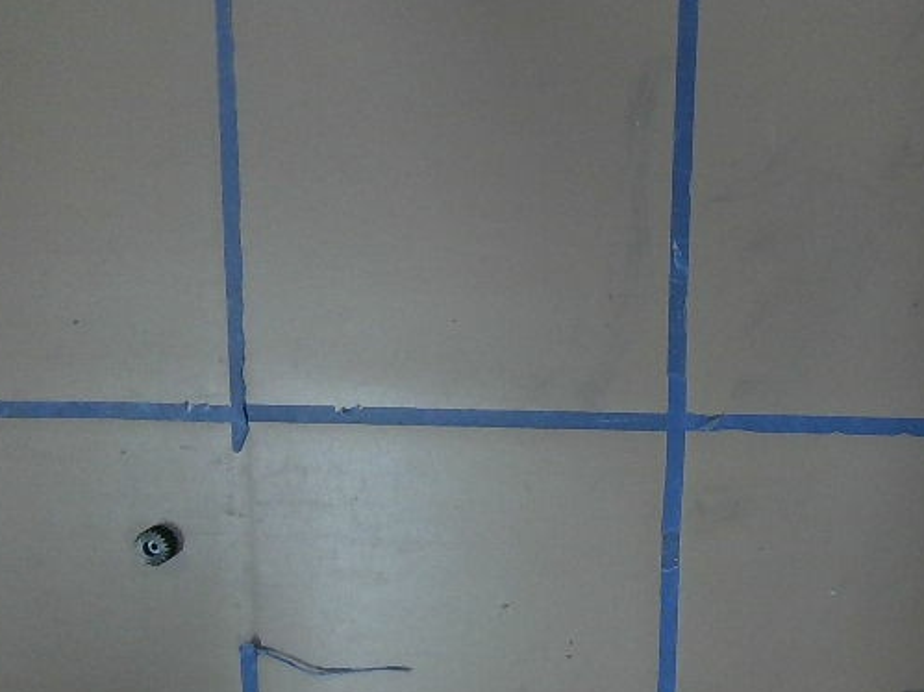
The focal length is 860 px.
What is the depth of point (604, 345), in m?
0.470
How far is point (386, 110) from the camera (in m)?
0.456
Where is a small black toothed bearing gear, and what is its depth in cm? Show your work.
Pixel: (160, 541)
Edges: (138, 554), (181, 533)
Span in the image = √((181 - 138)² + (554 - 533)²) = 48 px
True span ≈ 2.7 cm
Distance = focal length · true span / span in the image = 860 · 2.7 / 48 = 48.4 cm
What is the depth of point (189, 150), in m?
0.466
